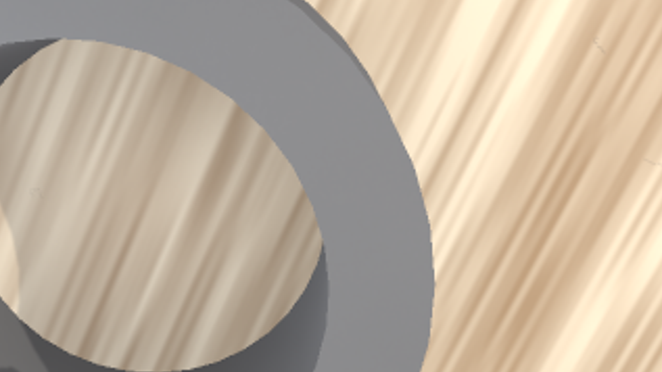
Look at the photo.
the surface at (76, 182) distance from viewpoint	0.166 m
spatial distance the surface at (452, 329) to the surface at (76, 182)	0.086 m
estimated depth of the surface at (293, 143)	0.115 m
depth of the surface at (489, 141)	0.164 m
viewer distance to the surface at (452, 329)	0.175 m
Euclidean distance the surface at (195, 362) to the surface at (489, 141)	0.080 m
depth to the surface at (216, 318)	0.174 m
